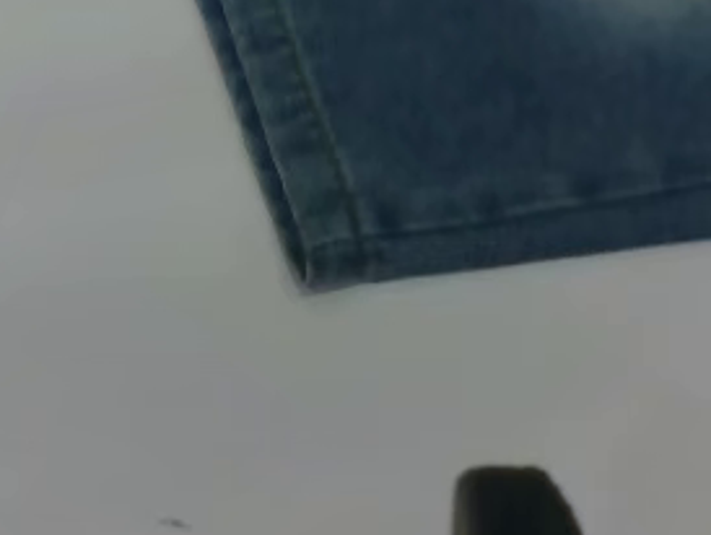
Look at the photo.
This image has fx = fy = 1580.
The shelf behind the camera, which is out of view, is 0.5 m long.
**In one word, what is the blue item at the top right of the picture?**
Jeans

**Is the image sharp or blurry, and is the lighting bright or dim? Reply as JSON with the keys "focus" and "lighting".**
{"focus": "blurry", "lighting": "dim"}

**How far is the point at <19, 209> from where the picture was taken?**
0.417 m.

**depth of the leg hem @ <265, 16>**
0.447 m.

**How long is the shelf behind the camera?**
It is 0.5 m long.

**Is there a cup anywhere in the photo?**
No, there is no cup in the photo.

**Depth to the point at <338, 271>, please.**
0.408 m.

